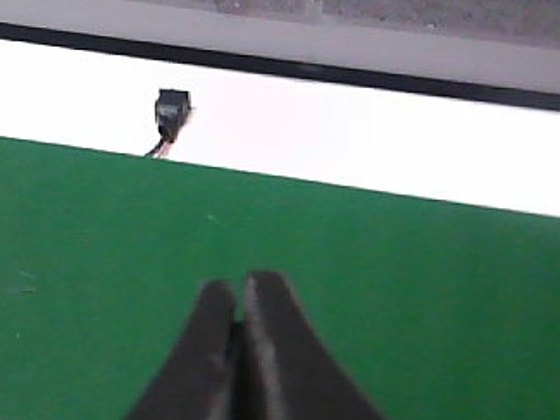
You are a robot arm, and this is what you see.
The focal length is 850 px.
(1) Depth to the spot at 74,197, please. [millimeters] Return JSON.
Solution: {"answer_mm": 386}
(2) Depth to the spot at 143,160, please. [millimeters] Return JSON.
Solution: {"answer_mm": 403}
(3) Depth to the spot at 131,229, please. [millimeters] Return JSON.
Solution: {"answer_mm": 372}
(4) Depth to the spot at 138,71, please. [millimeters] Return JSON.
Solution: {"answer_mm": 577}
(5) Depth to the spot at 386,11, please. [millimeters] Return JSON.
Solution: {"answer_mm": 511}
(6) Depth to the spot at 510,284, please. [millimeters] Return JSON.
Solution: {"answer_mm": 353}
